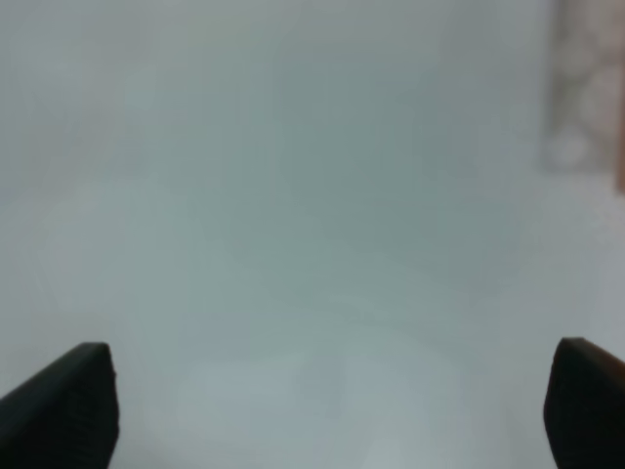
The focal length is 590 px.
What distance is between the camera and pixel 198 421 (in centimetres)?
27.4

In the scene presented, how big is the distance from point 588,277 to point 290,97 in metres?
0.150

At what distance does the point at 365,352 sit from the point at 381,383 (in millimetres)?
17

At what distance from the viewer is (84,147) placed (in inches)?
9.70

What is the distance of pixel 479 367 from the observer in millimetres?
269

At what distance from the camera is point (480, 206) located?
254 mm

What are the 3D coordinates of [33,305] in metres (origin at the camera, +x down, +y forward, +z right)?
(0.032, 0.261, -0.121)

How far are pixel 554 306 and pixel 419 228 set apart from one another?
0.070m

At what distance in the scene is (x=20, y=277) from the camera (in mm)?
258

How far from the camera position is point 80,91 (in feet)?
0.793

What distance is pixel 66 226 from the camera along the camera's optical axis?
253mm

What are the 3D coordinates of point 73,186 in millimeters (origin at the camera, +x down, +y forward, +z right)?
(-19, 250, -100)

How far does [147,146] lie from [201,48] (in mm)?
45

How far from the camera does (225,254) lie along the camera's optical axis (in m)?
0.257

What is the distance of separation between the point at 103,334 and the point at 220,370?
54 mm

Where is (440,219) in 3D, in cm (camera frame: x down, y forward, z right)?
(-0.5, 25.5, 5.5)

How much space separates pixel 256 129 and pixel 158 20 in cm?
5.7

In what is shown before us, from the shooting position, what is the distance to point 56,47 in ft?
0.780
